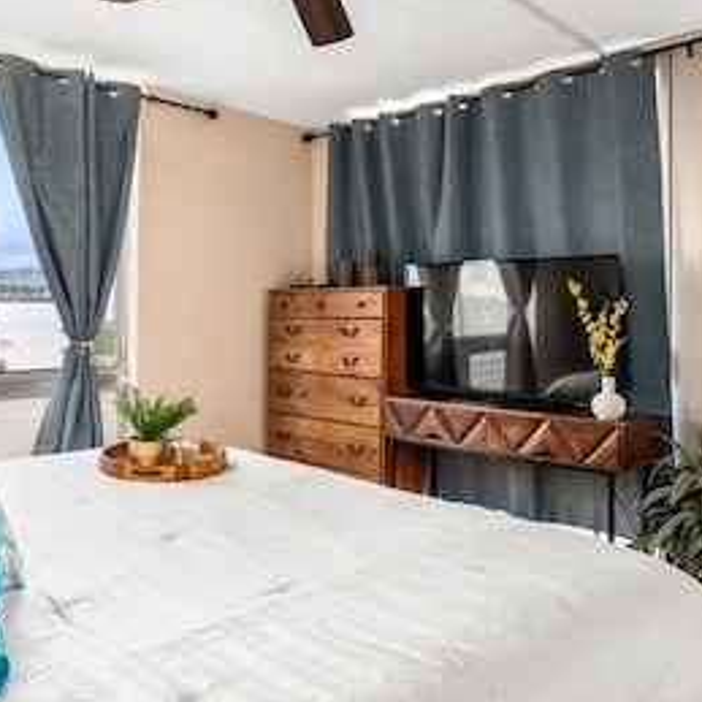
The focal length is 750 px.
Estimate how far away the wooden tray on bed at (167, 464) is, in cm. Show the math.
Edge pixels: (99, 462), (228, 460)
True size ≈ 37.8 cm
Apparent size = sqrt((228 - 99)^2 + (462 - 460)^2) = 129 px
Depth = focal length * true size / apparent size = 750 * 37.8 / 129 = 219.8 cm
